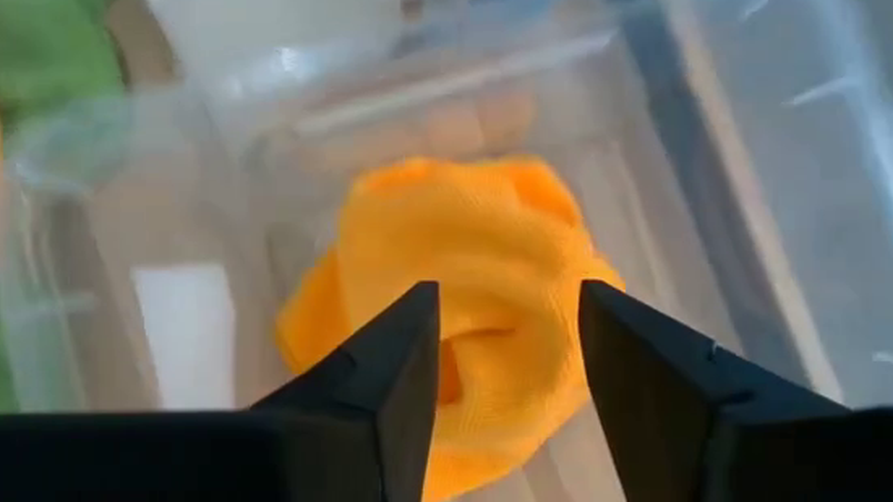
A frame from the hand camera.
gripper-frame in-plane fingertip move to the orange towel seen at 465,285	left: 11 mm; down: 41 mm
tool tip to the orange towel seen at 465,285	94 mm
